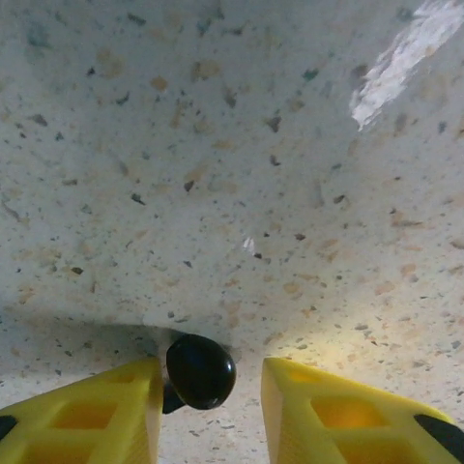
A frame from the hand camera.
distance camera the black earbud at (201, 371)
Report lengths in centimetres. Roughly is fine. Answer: About 8 centimetres.
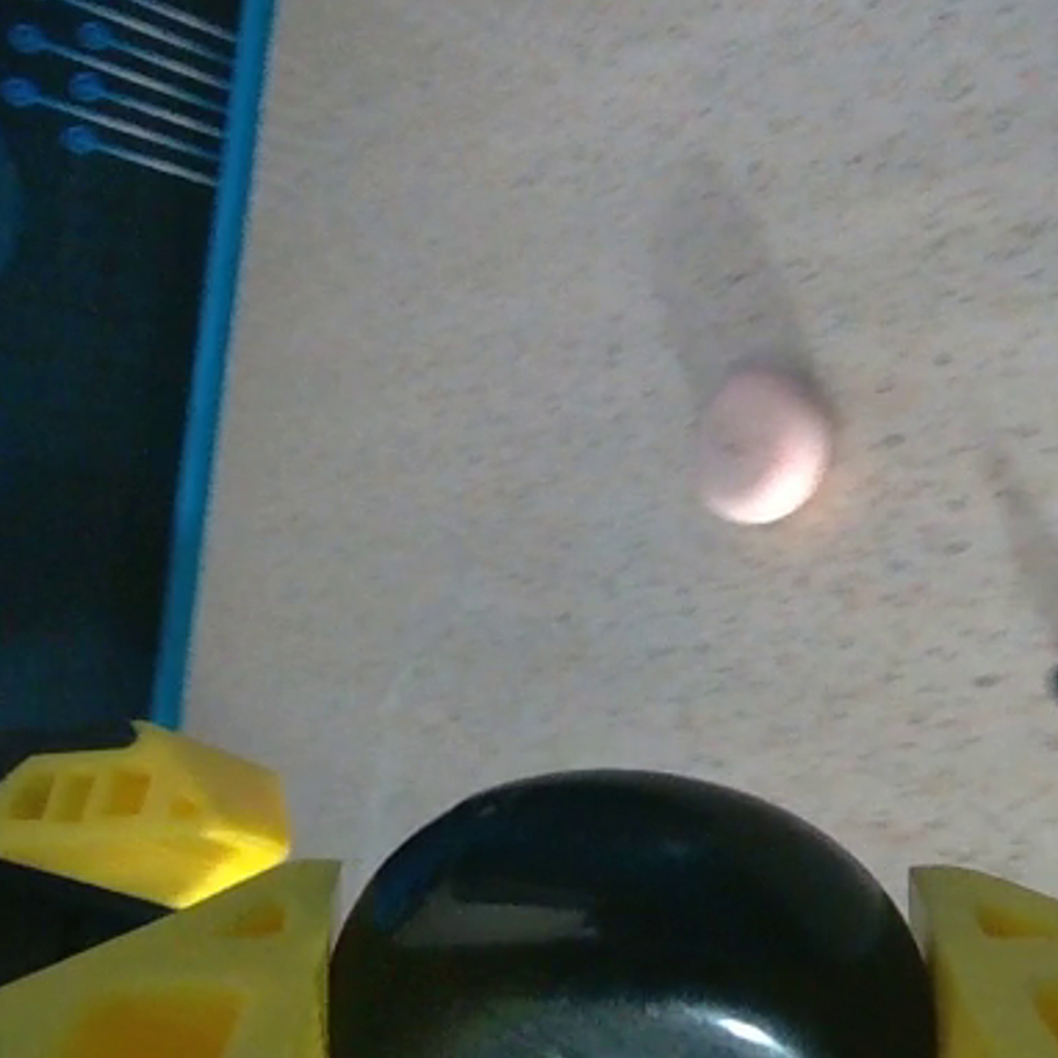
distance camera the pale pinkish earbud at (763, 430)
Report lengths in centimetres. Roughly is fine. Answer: About 33 centimetres.
